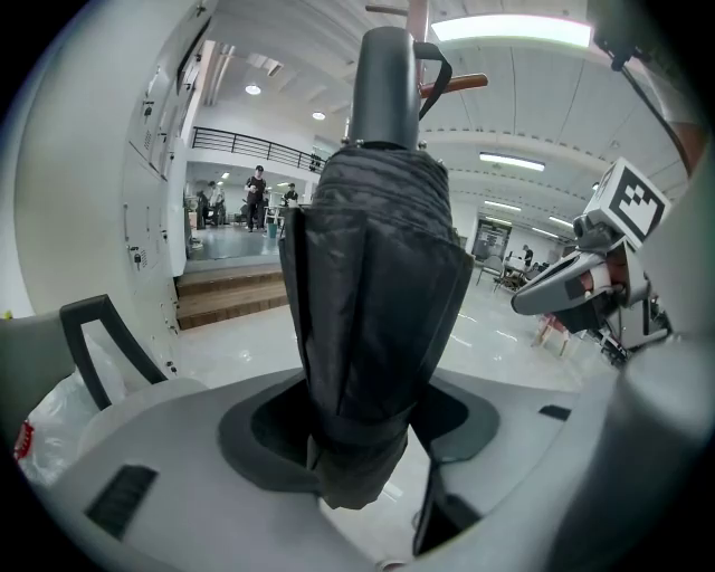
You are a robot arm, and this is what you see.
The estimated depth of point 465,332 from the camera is 147cm.
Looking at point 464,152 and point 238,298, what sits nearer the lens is point 238,298.
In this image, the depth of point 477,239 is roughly 608cm.
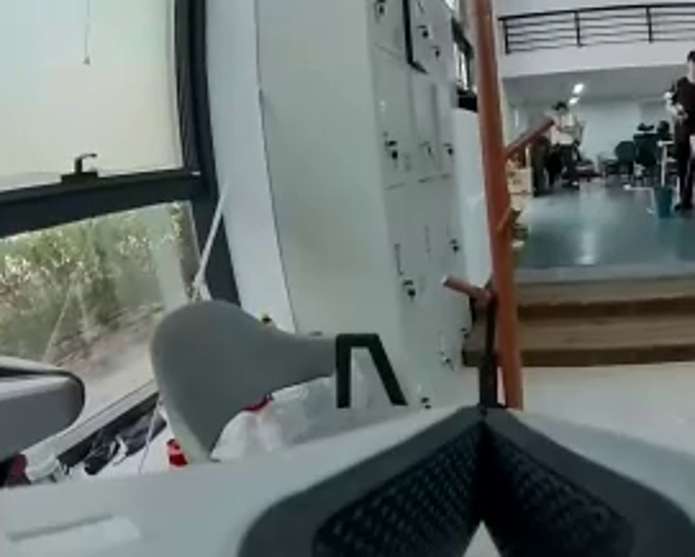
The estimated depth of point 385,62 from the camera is 113cm.
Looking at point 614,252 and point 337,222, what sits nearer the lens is point 337,222.
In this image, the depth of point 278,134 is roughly 125cm.
